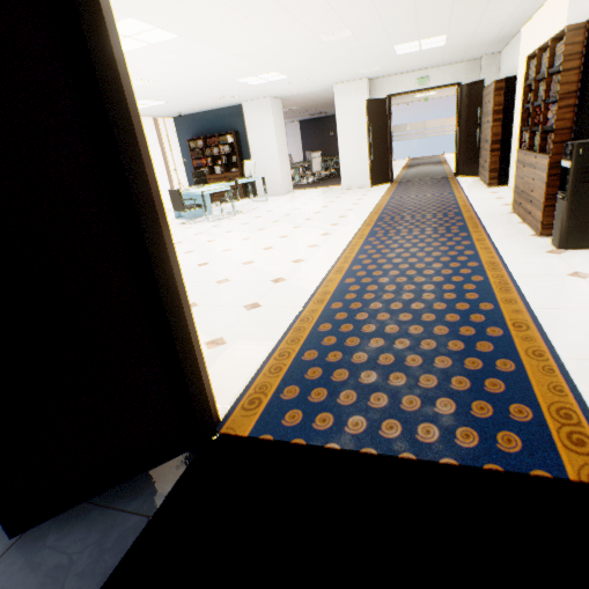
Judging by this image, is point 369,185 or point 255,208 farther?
point 369,185

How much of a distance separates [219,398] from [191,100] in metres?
10.3

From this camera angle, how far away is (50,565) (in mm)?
1475

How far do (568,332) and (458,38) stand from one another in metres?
7.41

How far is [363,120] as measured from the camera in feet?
36.7

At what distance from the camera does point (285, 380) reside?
2.44 metres

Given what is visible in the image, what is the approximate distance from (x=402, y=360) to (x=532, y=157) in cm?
409

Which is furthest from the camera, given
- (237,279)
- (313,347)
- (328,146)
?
(328,146)

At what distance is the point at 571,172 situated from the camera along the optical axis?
12.4ft

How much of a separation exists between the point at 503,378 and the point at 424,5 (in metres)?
5.47

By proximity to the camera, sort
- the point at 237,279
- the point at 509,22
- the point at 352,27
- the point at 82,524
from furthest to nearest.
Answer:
the point at 509,22 > the point at 352,27 > the point at 237,279 > the point at 82,524

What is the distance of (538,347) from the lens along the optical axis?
238cm

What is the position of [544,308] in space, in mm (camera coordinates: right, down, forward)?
(1970, 118, 2885)

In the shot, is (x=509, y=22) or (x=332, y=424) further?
(x=509, y=22)

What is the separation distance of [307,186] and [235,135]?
3256 mm

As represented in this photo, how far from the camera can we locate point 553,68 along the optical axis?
167 inches

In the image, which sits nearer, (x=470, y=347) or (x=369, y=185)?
(x=470, y=347)

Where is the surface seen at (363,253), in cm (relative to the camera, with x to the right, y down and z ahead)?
(92, -52, 492)

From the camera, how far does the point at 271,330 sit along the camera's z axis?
3.18m

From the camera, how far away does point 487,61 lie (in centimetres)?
972

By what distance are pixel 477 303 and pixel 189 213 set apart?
340 inches

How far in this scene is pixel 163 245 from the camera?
1.64 metres

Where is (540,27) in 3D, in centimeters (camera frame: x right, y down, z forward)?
(402, -434, 608)
